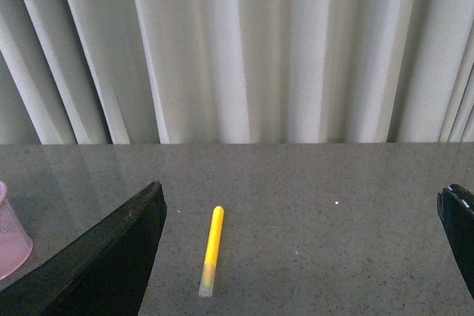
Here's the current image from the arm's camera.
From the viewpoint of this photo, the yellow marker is 43.4 cm away.
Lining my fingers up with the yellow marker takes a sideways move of 8.5 cm to the left.
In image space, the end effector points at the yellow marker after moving down.
